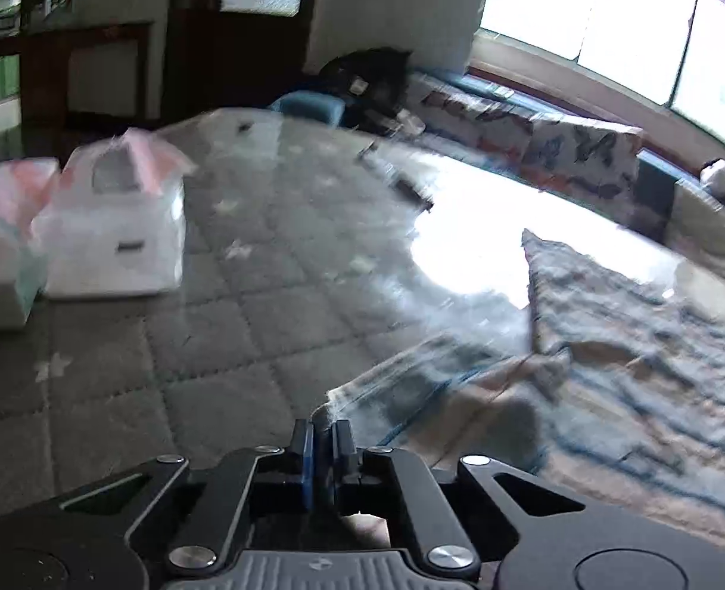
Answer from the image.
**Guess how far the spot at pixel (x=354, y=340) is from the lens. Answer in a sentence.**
Relative to the camera, the spot at pixel (x=354, y=340) sits at a depth of 9.7in.

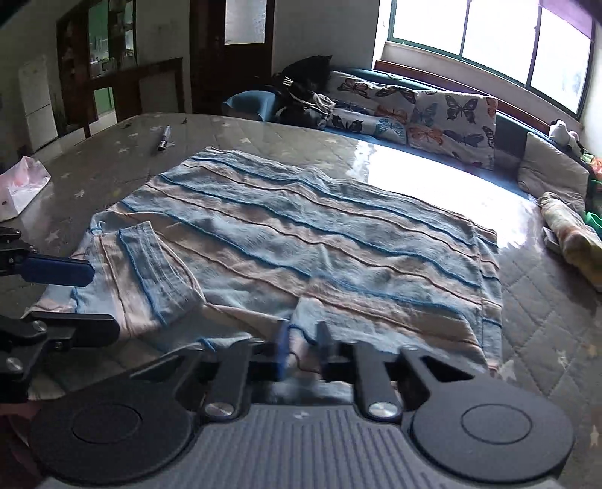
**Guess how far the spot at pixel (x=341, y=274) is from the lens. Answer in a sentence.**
Relative to the camera, the spot at pixel (x=341, y=274) sits at a depth of 8.9in.

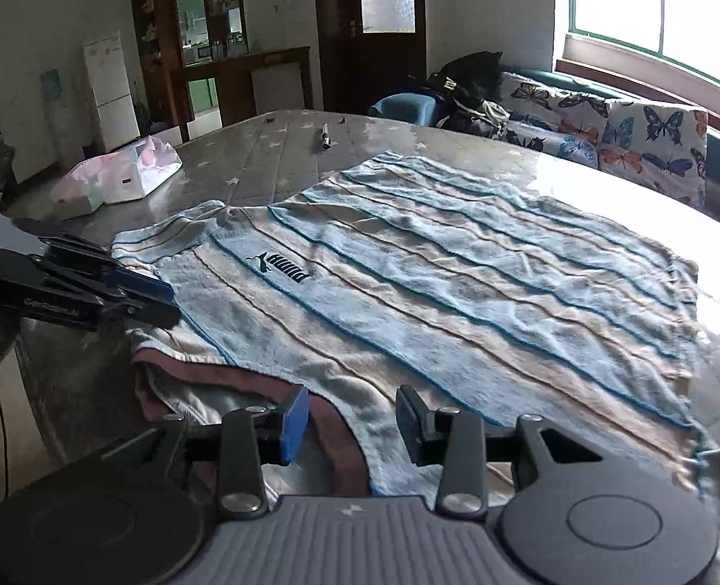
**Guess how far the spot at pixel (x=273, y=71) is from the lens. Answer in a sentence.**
Relative to the camera, the spot at pixel (x=273, y=71) sits at a depth of 103.9in.

